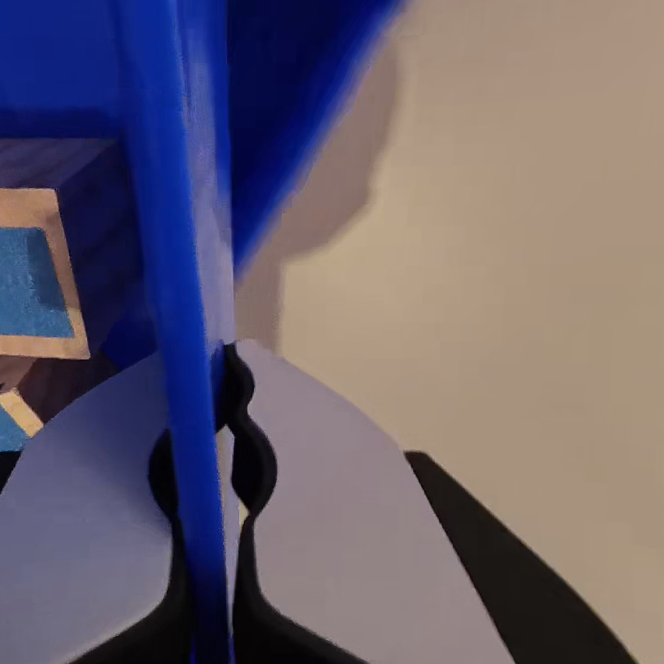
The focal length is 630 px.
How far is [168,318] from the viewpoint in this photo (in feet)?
0.223

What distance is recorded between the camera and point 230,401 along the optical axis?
12.0 cm

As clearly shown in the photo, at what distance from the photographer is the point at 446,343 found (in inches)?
14.75

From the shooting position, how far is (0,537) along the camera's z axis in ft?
0.238

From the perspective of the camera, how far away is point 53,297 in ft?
0.398

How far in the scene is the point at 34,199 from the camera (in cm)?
11.2

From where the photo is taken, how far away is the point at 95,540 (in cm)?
7.4
